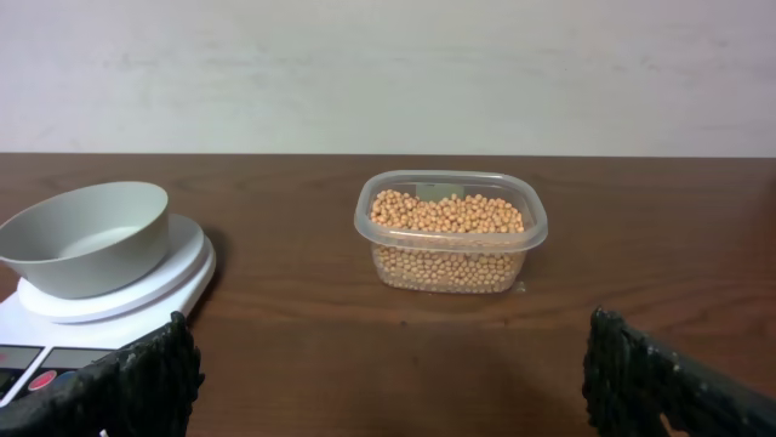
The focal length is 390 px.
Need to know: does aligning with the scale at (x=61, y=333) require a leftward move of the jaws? Yes
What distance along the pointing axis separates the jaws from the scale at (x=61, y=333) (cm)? 15.5
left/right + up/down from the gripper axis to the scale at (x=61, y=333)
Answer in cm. left 24.2 / down 12.9
